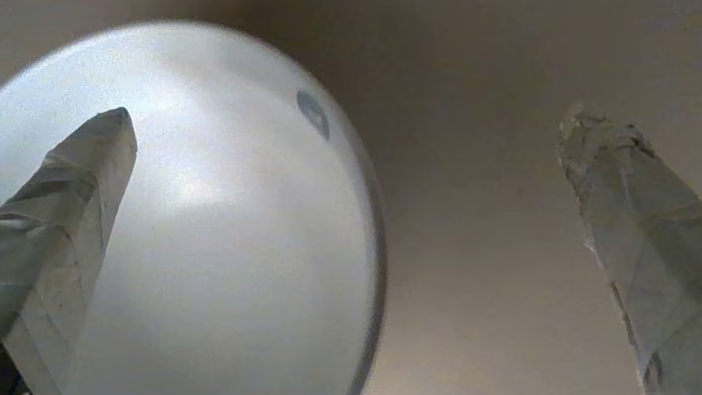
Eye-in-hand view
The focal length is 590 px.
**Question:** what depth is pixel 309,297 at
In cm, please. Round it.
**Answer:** About 16 cm

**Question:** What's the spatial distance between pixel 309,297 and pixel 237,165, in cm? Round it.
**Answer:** About 5 cm

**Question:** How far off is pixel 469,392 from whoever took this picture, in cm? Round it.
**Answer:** About 16 cm

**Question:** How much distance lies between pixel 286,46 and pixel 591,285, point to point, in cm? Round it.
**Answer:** About 12 cm

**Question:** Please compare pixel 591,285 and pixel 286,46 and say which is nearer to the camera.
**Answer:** Pixel 591,285

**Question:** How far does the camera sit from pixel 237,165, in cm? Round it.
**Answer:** About 18 cm

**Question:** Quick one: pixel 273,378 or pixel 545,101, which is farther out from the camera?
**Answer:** Pixel 545,101

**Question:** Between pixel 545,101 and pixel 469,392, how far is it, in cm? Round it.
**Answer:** About 9 cm

